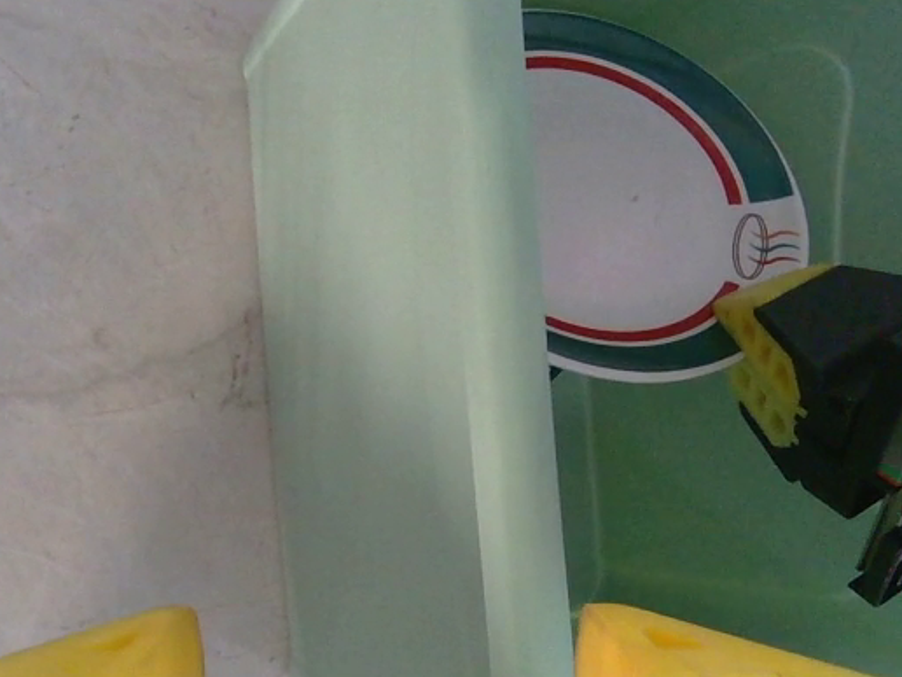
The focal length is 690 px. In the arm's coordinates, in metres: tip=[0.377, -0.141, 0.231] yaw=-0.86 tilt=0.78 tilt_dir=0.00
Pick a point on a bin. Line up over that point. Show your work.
Bin: at (441, 553)
Where the gripper would land: (98, 525)
Gap right in the picture ≈ 0.046 m
Gap up in the picture ≈ 0.003 m
Picture right, in the arm's axes = (cos(yaw), sin(yaw)) = (cos(-0.86), sin(-0.86)) = (0.652, -0.758)
Picture up, in the arm's axes = (-sin(yaw), cos(yaw)) = (0.758, 0.652)
Move = gap right × picture right + gap up × picture up = 0.046 × (0.652, -0.758) + 0.003 × (0.758, 0.652) = (0.032, -0.033) m
New position = tip + move = (0.377, -0.141) + (0.032, -0.033) = (0.409, -0.174) m
Distance to move = √(0.032² + (-0.033)²) = 0.046 m
Already lined up (within 0.02 m)? 0.046 ≥ 0.02, so no
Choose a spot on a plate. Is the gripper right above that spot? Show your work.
Plate: at (670, 205)
Where the gripper would land: (98, 525)
Gap right in the picture ≈ 0.189 m
Gap up in the picture ≈ 0.125 m
Picture right, in the arm's axes = (cos(yaw), sin(yaw)) = (cos(-0.86), sin(-0.86)) = (0.652, -0.758)
Picture up, in the arm's axes = (-sin(yaw), cos(yaw)) = (0.758, 0.652)
Move = gap right × picture right + gap up × picture up = 0.189 × (0.652, -0.758) + 0.125 × (0.758, 0.652) = (0.218, -0.062) m
New position = tip + move = (0.377, -0.141) + (0.218, -0.062) = (0.595, -0.203) m
Distance to move = √(0.218² + (-0.062)²) = 0.227 m
Lined up (within 0.02 m)? 0.227 ≥ 0.02, so no
